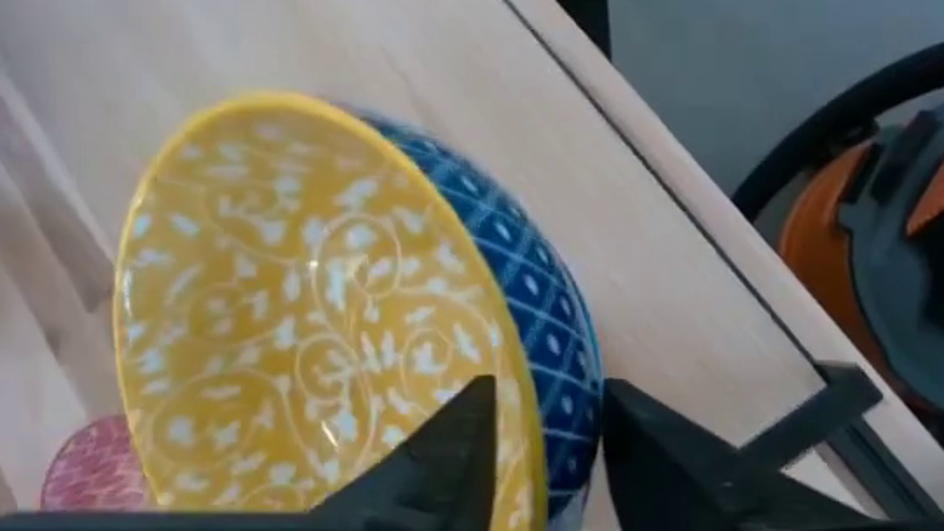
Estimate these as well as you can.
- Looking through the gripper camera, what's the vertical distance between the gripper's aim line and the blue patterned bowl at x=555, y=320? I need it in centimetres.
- up: 1.7cm
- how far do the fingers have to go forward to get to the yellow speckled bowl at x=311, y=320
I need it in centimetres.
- 6.3cm
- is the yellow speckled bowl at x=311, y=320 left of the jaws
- yes
